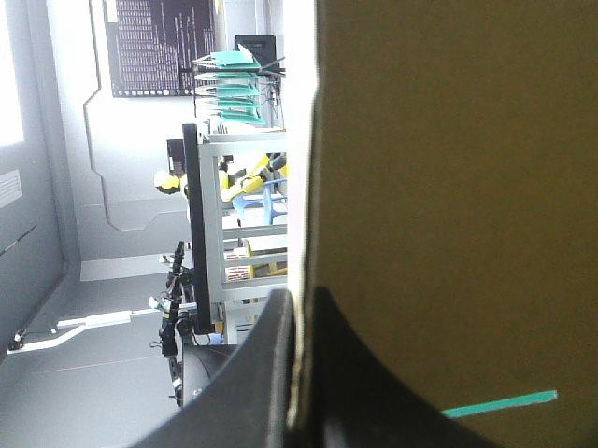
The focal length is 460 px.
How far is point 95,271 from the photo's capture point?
5.12m

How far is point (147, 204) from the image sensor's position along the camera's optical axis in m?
5.12

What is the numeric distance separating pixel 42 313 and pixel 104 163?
1.60m

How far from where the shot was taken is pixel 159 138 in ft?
16.54

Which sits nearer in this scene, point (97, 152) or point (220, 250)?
point (220, 250)

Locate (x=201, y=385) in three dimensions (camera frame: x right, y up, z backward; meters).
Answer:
(-0.340, -0.671, -1.684)

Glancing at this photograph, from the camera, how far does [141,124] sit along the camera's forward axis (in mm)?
4969

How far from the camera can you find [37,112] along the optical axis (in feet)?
15.24

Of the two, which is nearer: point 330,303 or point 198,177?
point 330,303

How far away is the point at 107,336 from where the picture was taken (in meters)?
3.93

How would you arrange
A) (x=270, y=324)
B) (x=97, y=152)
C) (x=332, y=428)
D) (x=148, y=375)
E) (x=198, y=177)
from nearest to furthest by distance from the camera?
(x=332, y=428), (x=270, y=324), (x=198, y=177), (x=148, y=375), (x=97, y=152)

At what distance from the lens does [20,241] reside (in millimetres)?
4222

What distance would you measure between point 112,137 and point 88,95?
18.66 inches

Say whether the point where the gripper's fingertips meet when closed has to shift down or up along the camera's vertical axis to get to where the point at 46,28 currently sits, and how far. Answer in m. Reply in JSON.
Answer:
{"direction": "up", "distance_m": 1.722}

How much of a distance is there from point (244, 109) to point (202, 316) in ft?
7.00

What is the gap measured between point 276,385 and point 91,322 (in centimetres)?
240.2

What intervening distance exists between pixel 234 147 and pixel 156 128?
136.66 inches

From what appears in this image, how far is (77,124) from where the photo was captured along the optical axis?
189.14 inches

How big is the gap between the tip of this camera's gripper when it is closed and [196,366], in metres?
1.80

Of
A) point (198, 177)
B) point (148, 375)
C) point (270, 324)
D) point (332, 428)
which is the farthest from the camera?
point (148, 375)

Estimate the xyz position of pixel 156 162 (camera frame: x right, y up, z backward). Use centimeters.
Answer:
(-152.4, 42.0, -508.3)

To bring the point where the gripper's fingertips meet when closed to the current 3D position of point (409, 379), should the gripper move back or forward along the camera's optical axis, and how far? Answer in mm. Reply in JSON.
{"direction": "forward", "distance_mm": 51}

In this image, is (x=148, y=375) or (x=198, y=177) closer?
(x=198, y=177)

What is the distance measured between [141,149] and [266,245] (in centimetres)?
220.6

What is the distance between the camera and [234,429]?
0.06m

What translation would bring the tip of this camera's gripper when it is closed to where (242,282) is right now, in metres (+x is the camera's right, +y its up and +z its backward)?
(-0.230, -0.320, -1.873)

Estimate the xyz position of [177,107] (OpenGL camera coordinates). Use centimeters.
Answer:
(-127.6, 101.6, -503.6)
